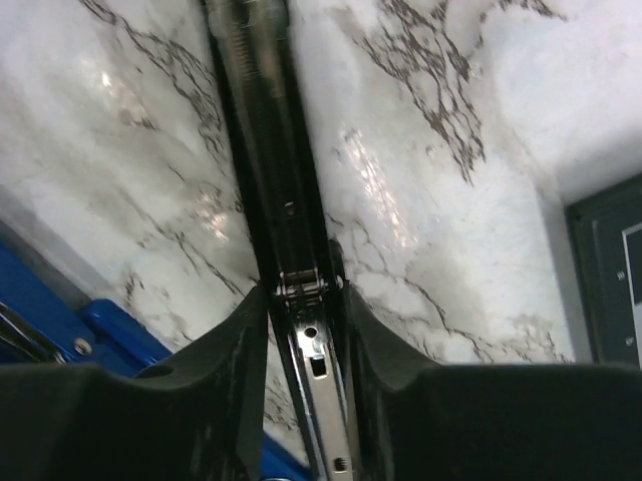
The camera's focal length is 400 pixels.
**Range to the surface at (453, 174) in centimetres? Return JSON.**
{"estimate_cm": 14.4}

**How far is the surface at (169, 32) from me, looking through this camera in centimetres? Return JSON.**
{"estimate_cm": 11.6}

**Which one is closer up, the surface at (424, 309) or the surface at (339, 295)? Return JSON.**
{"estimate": "surface at (339, 295)"}

